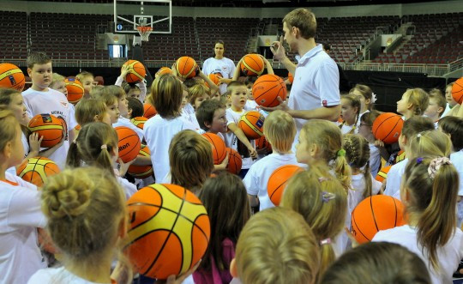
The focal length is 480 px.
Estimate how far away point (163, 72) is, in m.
7.453
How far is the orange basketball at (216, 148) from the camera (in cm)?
405.9
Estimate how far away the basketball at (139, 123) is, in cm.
498.4
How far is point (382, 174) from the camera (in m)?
4.084
